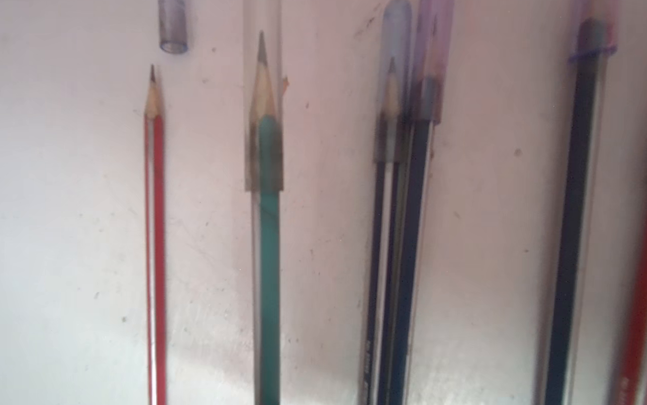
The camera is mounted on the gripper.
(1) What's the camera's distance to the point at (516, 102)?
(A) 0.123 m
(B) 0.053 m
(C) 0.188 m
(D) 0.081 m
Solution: A
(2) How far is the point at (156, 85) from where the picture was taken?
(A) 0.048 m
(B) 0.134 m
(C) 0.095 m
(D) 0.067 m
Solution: B
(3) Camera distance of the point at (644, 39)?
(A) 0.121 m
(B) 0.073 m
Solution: A
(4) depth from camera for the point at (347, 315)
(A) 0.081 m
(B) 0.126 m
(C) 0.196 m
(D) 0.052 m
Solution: B
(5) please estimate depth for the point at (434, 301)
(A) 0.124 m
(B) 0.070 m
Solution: A
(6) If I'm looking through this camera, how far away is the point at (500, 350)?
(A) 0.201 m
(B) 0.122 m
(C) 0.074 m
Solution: B
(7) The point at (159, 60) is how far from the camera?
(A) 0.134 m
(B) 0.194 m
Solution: A
